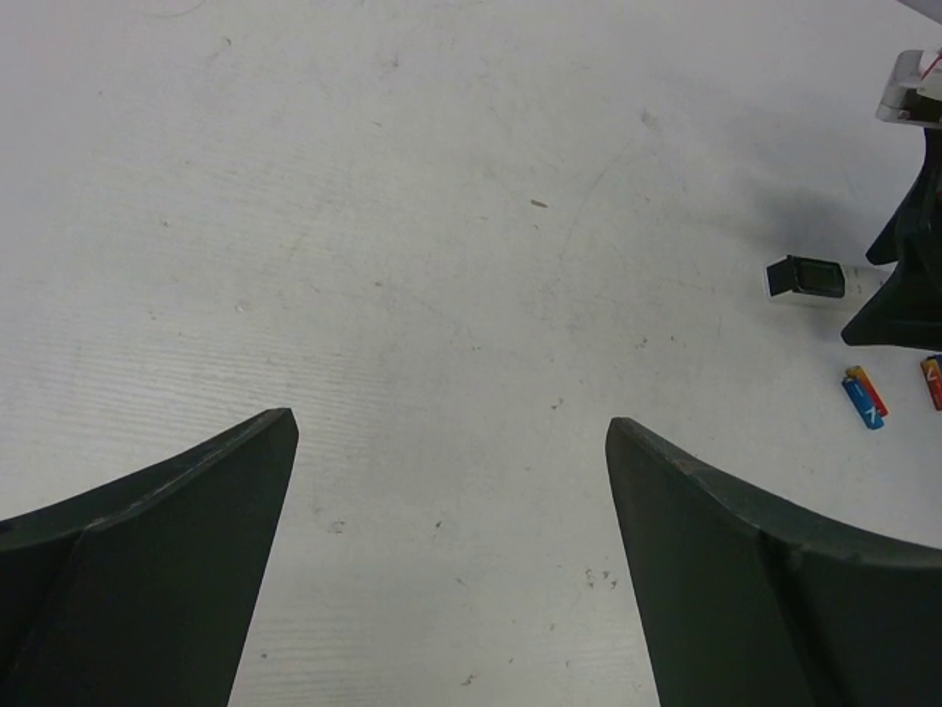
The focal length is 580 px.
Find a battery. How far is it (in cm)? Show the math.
Pixel: (855, 389)
Edges: (848, 377), (878, 428)
Size in pixels = √((878 - 848)² + (428 - 377)²) = 59 px
Real size ≈ 4.5 cm
Depth = focal length · real size / size in pixels = 580 · 4.5 / 59 = 44.2 cm
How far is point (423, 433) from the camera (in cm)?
31.3
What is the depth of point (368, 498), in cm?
29.5
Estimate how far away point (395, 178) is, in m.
0.338
